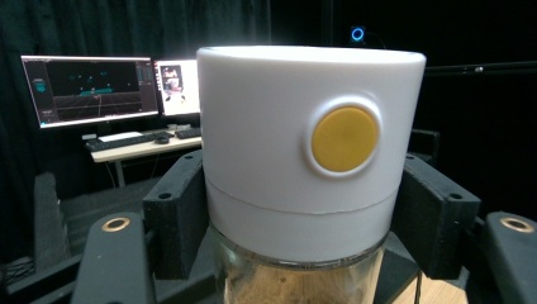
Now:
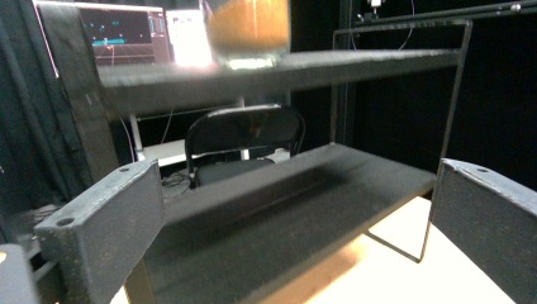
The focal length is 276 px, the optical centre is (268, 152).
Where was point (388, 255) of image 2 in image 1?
out of view
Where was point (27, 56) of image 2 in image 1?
[10, 106]
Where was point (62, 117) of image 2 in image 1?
[44, 165]
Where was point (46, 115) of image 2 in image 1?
[26, 164]
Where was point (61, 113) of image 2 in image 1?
[43, 161]
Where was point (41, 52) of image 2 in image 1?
[25, 102]
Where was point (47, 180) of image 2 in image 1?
[23, 231]
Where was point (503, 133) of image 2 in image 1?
[481, 181]
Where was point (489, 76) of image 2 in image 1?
[463, 127]
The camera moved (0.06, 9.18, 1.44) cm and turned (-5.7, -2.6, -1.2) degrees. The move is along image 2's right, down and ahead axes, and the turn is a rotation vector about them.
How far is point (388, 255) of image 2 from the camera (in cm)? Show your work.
In image 1: out of view, so can't triangulate
Estimated depth ≈ 37.0 cm
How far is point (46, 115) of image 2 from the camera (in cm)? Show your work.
In image 1: (26, 164)
Lens distortion: small
Without the rotation = (26, 164) rotated by (5.7, 2.6, 1.2) degrees = (47, 132)
Shift in y = 132 - 115 = 17 px
Pixels from centre = 132 - 152 = -20 px
Depth = (focal length * move down - pixels from centre * move ahead) / shift = (276 * 9.18 - (-20) * 1.44) / 17 = (2533.68 - (-28.8)) / 17 = 2562.48 / 17 = 150.7 cm
